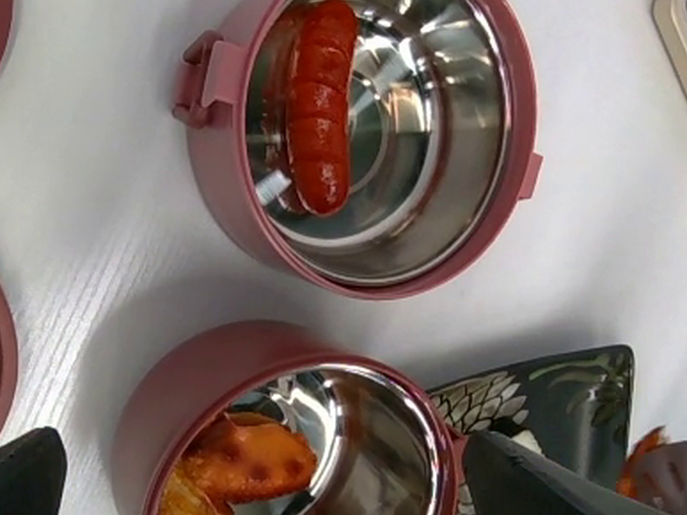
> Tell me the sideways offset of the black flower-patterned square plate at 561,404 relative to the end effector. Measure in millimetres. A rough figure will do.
179 millimeters right
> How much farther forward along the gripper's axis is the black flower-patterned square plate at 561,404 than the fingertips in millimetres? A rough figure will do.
About 180 millimeters
